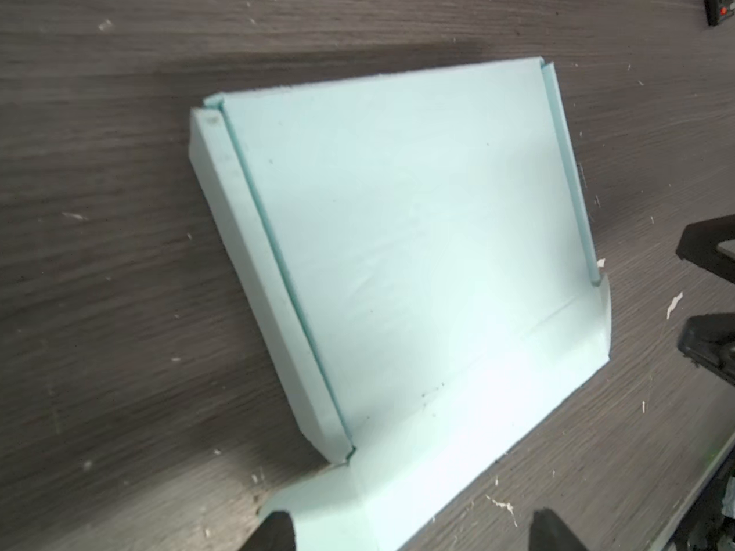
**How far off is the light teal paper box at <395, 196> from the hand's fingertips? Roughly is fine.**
Approximately 9 cm.

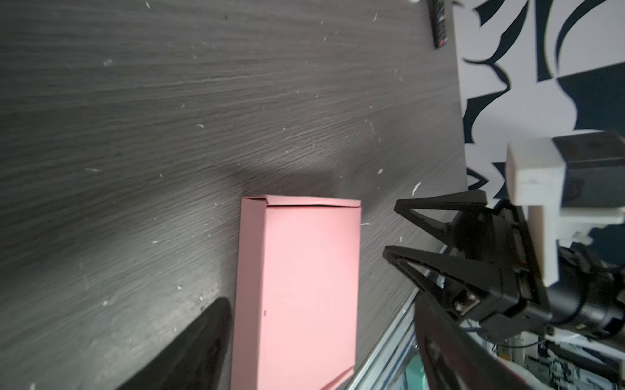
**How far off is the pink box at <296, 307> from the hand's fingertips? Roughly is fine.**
Approximately 7 cm.

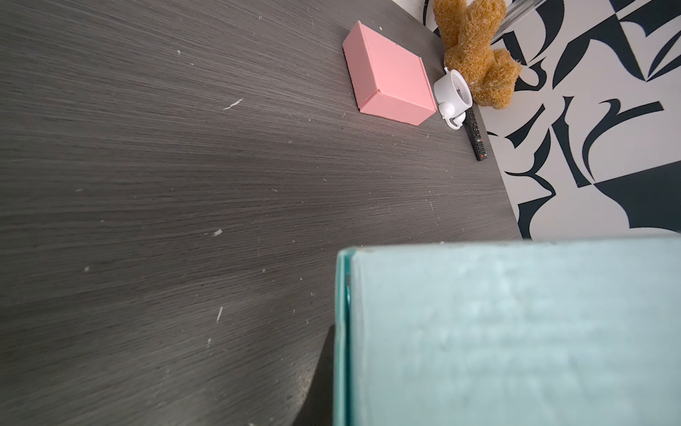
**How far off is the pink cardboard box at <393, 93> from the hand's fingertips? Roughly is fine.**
Approximately 32 cm.

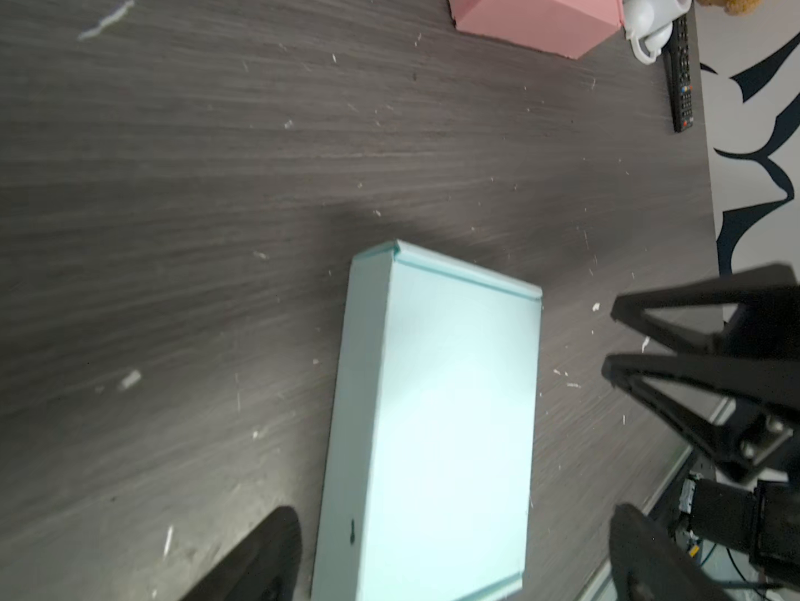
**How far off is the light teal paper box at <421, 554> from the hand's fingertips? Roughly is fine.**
Approximately 7 cm.

